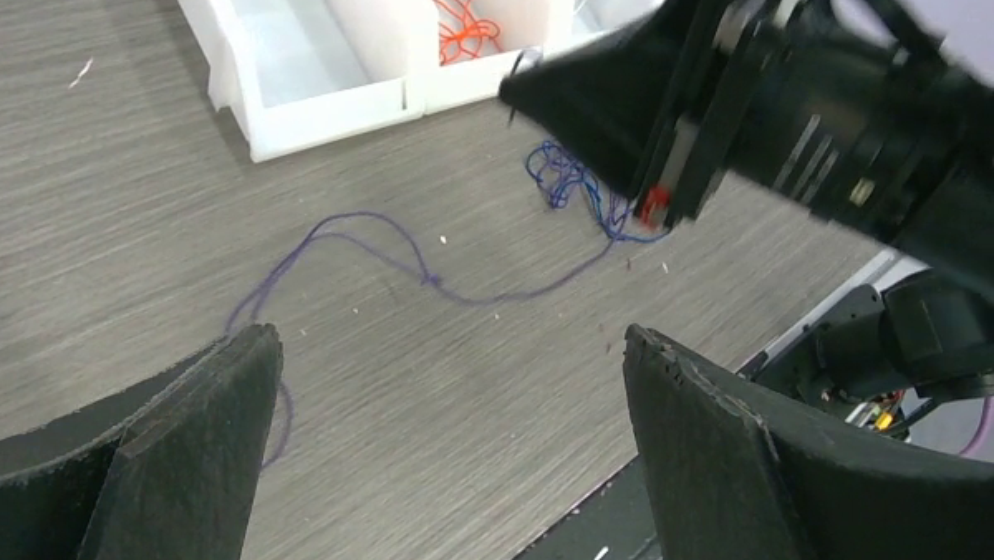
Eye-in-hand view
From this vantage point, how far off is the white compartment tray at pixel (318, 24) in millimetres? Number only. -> 457
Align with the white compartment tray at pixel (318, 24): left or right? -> left
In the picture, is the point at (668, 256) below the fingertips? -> no
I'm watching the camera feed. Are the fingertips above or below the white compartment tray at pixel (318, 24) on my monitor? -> below
